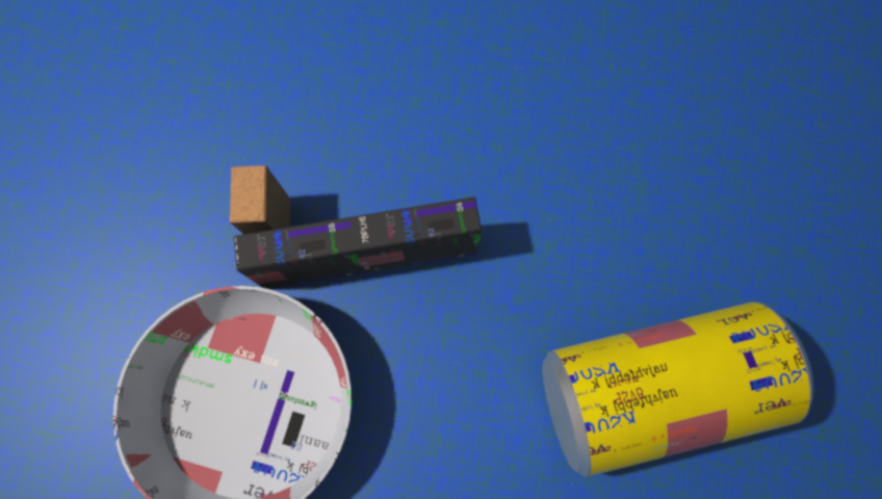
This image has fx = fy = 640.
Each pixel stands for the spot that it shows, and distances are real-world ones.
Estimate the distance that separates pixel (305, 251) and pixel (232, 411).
About 10.9 cm.
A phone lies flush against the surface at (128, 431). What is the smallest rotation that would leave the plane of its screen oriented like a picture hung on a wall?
About 9°.
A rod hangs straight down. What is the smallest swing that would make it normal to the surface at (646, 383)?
About 10°.
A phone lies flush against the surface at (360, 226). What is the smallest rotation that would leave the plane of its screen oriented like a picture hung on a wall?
About 90°.
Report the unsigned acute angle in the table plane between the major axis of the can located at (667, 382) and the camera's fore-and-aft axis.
About 77°.
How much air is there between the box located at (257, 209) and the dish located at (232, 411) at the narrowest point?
About 3.0 cm.
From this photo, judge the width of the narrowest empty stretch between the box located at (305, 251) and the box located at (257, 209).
About 0.5 cm.
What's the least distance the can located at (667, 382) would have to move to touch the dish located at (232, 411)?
About 10.4 cm.
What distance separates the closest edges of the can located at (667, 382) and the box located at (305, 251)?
About 7.2 cm.
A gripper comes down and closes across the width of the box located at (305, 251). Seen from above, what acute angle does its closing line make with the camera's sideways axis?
About 81°.
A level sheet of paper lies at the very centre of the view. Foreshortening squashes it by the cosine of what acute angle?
About 14°.
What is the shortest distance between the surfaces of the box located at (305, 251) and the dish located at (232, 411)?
About 0.5 cm.
